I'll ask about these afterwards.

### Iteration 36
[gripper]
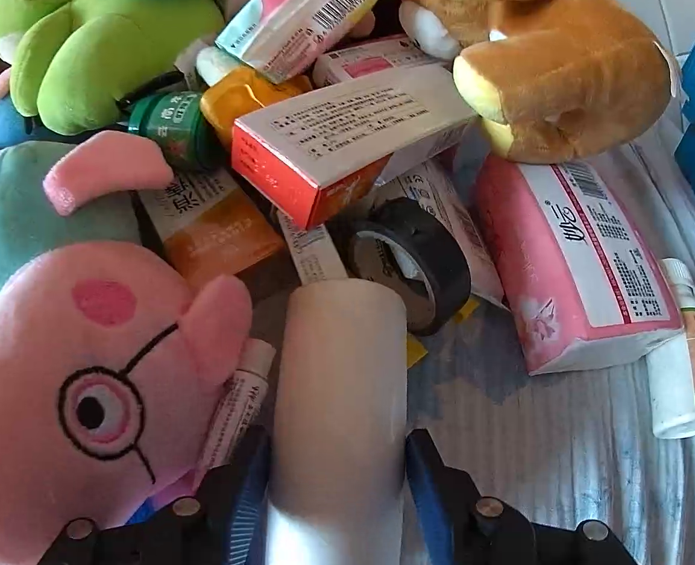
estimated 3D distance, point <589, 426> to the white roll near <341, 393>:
5.3 inches
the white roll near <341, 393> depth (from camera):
4.0 inches

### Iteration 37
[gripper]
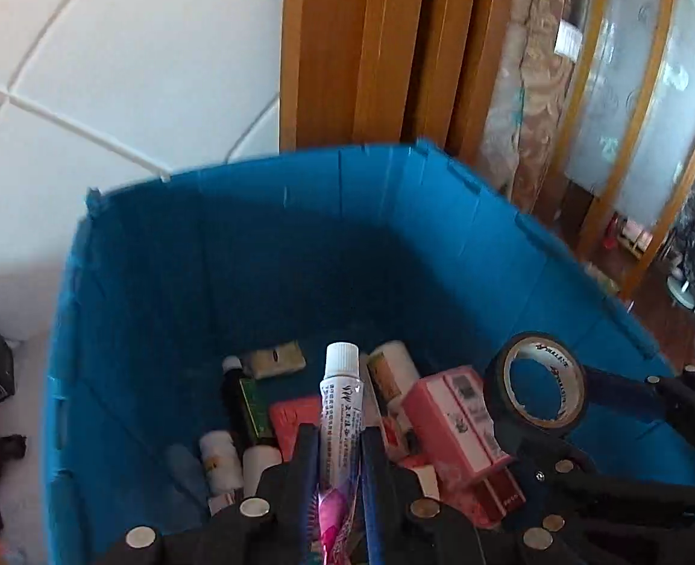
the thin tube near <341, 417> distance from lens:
4.5 inches
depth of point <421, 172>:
15.4 inches
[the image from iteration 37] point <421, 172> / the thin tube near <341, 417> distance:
13.1 inches
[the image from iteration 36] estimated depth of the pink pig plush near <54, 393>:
2.6 inches
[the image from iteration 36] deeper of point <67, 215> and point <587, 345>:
point <587, 345>
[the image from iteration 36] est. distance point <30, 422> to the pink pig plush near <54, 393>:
0.4 inches
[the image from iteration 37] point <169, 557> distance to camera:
2.2 inches
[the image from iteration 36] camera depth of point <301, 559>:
3.2 inches
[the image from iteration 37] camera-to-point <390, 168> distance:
15.9 inches
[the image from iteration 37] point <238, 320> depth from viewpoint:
17.7 inches
